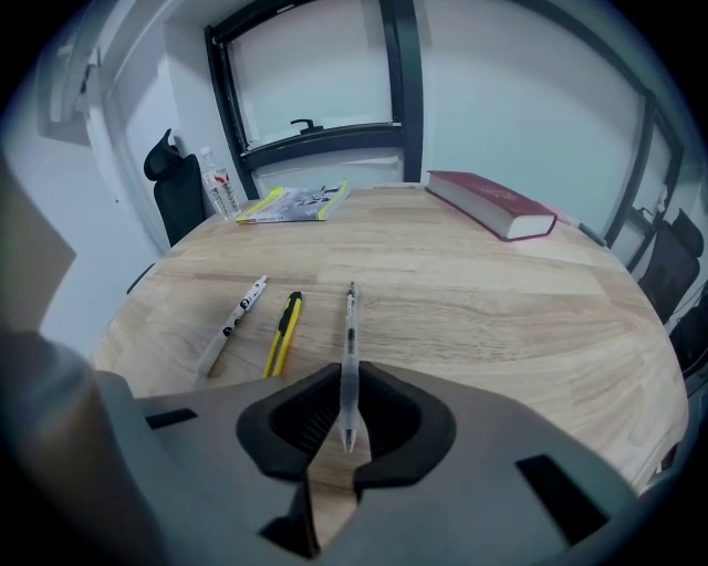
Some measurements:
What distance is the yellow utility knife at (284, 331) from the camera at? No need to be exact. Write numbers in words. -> Fifteen centimetres.
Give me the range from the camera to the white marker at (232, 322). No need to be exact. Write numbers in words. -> Fifteen centimetres.
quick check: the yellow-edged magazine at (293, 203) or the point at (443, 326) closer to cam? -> The point at (443, 326).
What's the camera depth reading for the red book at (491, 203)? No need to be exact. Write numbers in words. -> Twenty-one centimetres.
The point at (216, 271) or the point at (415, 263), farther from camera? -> The point at (216, 271).
